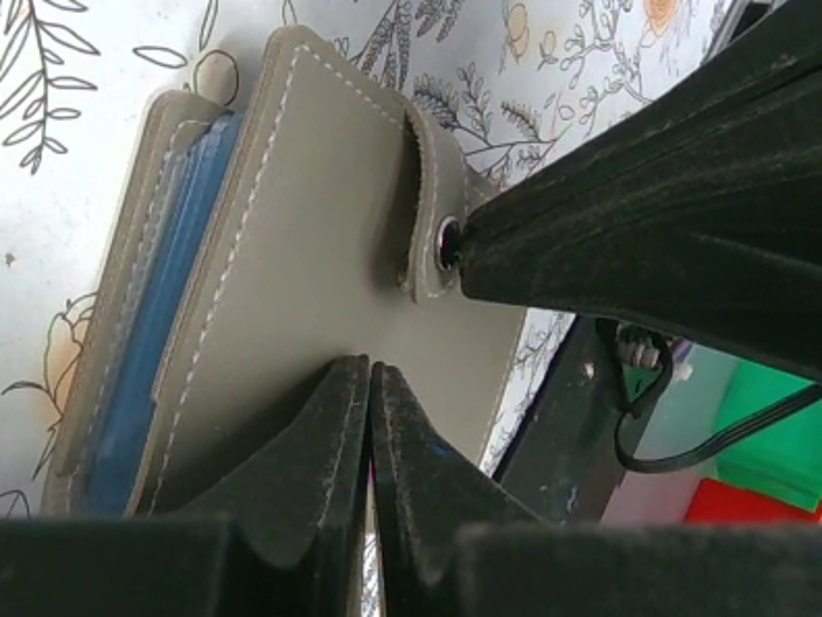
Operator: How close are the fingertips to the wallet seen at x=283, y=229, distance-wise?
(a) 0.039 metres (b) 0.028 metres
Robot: (a)
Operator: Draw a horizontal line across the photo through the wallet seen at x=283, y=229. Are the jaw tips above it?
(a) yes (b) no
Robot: (b)
